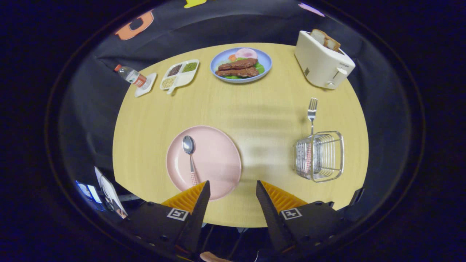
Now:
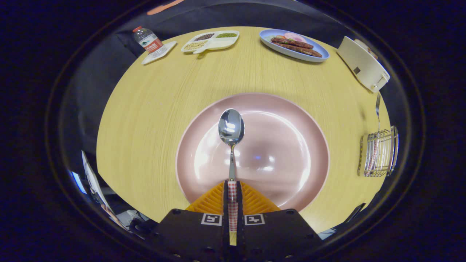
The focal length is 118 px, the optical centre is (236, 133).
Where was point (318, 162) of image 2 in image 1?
[238, 161]
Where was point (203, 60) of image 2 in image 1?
[175, 97]
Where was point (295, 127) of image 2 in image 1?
[223, 141]
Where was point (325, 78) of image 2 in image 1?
[263, 94]
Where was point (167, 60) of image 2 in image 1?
[153, 95]
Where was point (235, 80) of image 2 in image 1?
[193, 113]
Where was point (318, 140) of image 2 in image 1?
[235, 148]
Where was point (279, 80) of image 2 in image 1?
[219, 109]
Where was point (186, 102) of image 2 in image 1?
[169, 130]
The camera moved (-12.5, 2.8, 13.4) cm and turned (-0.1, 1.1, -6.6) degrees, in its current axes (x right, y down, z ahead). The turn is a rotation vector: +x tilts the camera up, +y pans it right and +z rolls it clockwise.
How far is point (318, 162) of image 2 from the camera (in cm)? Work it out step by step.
Match in image 1: (238, 161)
Lens distortion: too large to triangulate
Depth by eye ≈ 13.2 cm
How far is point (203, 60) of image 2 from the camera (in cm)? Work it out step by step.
Match in image 1: (175, 97)
Lens distortion: too large to triangulate
Depth by eye ≈ 21.8 cm
